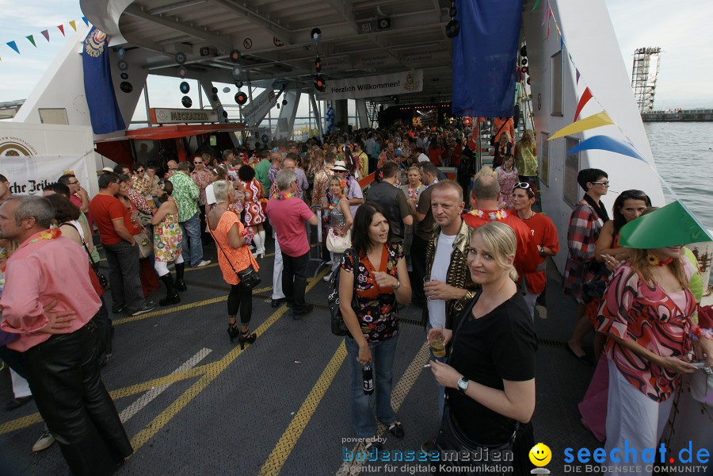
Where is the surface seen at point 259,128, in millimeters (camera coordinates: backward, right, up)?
(-17000, -4511, 5064)

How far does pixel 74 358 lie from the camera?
7.76 ft

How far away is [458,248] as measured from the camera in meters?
2.28

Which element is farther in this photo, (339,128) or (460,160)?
(339,128)

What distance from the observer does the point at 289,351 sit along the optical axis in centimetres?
398

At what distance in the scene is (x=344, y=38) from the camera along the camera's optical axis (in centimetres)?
1084

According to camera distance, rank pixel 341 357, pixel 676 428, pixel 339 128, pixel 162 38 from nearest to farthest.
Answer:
pixel 676 428
pixel 341 357
pixel 162 38
pixel 339 128

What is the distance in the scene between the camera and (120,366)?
12.6 feet

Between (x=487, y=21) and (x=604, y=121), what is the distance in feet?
16.7

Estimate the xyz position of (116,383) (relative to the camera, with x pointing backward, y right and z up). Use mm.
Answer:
(-3584, -2356, -1425)

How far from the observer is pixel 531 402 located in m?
1.46

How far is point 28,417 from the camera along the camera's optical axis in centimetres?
321

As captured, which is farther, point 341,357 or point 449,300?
point 341,357

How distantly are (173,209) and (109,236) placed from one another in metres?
0.85

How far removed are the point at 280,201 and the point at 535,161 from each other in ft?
18.2

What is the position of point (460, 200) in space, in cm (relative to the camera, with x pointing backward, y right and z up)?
(-240, 68, 25)

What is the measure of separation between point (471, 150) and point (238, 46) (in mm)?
8174

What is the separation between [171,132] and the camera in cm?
1112

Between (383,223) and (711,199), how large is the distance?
10190 millimetres

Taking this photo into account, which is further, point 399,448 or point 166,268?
point 166,268

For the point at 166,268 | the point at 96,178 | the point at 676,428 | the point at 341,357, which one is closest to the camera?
the point at 676,428

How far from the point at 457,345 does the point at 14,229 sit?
9.22 feet

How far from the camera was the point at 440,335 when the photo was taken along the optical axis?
1.97 metres
